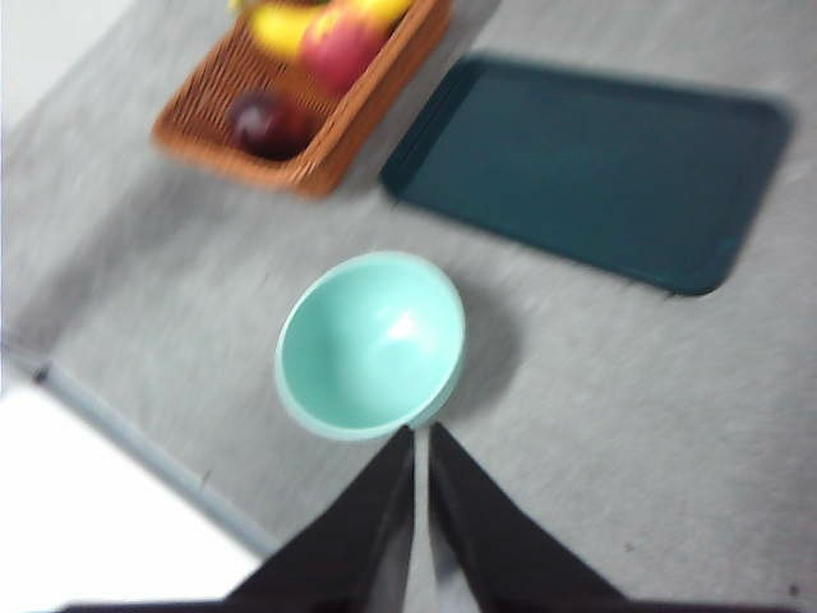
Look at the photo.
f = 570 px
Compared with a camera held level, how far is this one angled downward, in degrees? 56°
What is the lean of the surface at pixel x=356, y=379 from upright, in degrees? 68°
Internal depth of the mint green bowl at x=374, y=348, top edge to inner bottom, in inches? 2.1 inches
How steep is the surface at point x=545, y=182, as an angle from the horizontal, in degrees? 1°
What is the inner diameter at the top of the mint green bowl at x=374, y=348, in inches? 4.5 inches
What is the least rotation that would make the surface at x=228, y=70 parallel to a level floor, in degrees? 65°
